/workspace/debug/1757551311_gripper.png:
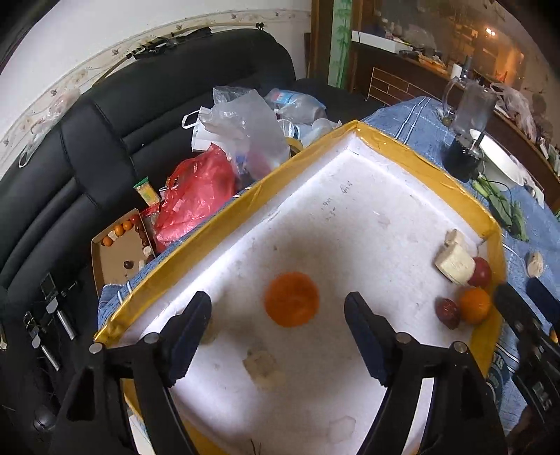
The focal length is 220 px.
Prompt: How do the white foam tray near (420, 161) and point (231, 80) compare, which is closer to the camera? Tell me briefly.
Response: The white foam tray near (420, 161) is closest.

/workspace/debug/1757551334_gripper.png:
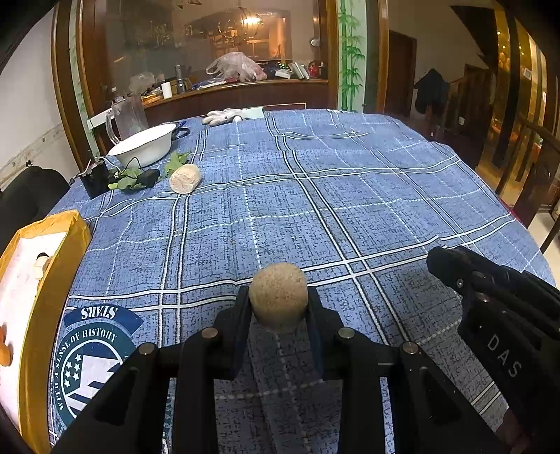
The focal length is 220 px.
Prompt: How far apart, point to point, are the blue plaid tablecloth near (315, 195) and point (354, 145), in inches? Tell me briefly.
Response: approx 7.5 inches

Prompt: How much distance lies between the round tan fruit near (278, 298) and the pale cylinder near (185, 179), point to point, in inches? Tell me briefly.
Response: Estimated: 8.5 inches.

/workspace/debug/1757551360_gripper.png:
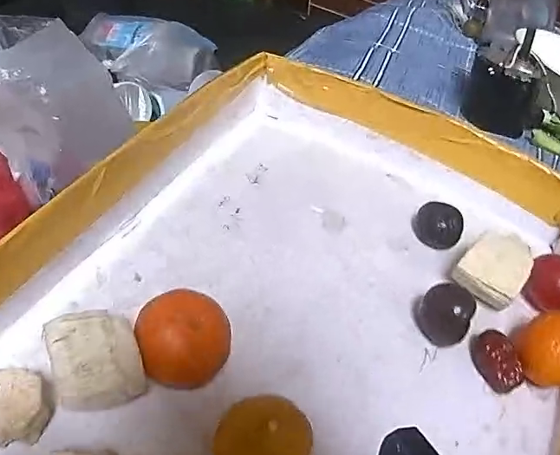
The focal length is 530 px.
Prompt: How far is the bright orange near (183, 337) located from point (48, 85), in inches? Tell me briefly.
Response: Around 17.3 inches, point to point.

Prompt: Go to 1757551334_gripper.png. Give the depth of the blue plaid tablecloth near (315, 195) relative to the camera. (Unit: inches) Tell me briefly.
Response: Roughly 9.6 inches.

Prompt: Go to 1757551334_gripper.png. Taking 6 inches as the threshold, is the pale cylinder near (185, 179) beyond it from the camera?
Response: Yep

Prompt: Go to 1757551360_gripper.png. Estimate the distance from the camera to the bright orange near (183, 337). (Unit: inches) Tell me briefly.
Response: The depth is 6.9 inches.

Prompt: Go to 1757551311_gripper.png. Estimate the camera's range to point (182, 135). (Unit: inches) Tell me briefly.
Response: Approximately 25.0 inches.

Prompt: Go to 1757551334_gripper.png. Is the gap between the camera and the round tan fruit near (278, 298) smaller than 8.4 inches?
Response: Yep

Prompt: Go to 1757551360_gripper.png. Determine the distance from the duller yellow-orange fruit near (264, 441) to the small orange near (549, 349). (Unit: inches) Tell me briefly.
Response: Approximately 5.4 inches.

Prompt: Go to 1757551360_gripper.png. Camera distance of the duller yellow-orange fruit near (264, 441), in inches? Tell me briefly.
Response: I'd say 6.1 inches.

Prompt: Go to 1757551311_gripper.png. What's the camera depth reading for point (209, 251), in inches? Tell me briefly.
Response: I'd say 5.6 inches.

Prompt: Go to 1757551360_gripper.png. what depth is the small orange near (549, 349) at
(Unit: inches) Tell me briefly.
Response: 8.2 inches.

